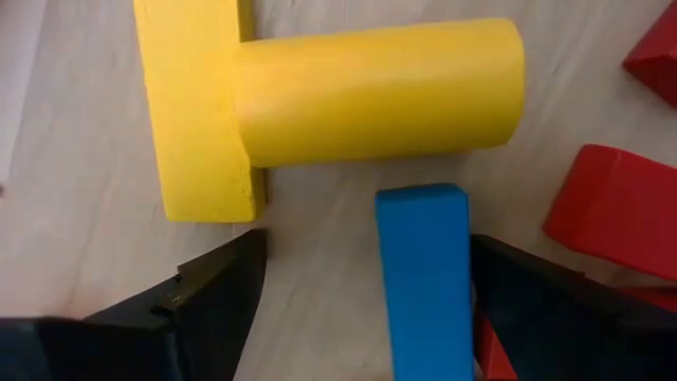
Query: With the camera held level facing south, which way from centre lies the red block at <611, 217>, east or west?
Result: West.
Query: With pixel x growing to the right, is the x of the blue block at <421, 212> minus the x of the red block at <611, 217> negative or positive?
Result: Negative.
